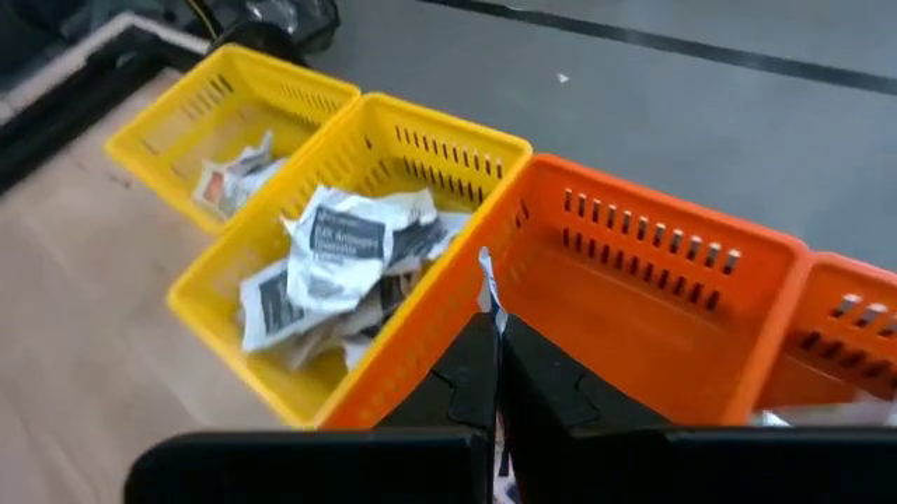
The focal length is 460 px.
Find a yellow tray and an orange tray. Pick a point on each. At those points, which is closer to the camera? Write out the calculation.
Yellow tray: at (247, 95), depth ~ 34.5 cm
Orange tray: at (649, 280), depth ~ 20.9 cm
Depths: 20.9 < 34.5
Closer: orange tray
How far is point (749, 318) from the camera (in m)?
0.177
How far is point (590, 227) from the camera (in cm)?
21.0
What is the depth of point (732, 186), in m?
1.202
